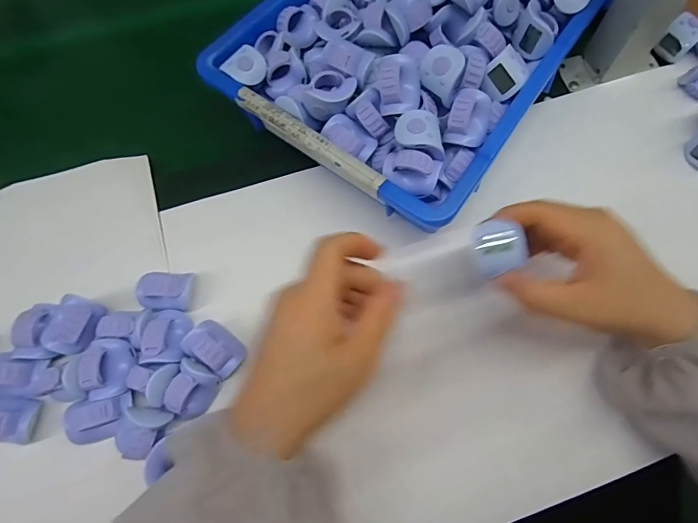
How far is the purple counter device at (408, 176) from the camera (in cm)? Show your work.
Opposite edges: (385, 157), (437, 183)
True size ≈ 4.2 cm
Apparent size = √((437 − 385)² + (183 − 157)²) = 58 px
Focal length ≈ 410 px
Depth = focal length × true size / apparent size = 410 × 4.2 / 58 = 29.7 cm
